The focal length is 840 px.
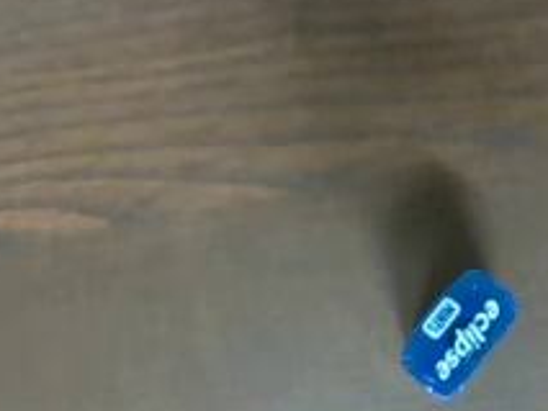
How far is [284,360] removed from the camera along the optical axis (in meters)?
0.339

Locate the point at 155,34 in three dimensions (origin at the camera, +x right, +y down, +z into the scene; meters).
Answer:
(-0.051, -0.076, 0.378)

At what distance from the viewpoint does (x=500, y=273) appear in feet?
1.078

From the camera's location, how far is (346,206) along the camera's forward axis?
34.6cm

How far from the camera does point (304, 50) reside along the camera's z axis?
36.3cm

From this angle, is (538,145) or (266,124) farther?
(266,124)

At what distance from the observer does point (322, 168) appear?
0.351 meters

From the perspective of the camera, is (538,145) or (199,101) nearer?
(538,145)

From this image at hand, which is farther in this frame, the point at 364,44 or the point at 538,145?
the point at 364,44

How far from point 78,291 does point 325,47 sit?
0.482 ft

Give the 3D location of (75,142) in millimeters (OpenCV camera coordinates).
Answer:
(-84, -27, 375)

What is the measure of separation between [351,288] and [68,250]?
0.121m

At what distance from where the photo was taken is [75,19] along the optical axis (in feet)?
1.271

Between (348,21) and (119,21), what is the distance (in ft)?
0.337

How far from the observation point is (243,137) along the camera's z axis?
0.361 metres

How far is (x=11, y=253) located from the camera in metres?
0.371

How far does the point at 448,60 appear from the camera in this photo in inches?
13.77

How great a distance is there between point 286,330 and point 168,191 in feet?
0.256

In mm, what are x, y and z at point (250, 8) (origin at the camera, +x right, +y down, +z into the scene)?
(-9, -87, 372)

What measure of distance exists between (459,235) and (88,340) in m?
0.159

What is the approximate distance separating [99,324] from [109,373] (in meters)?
0.021
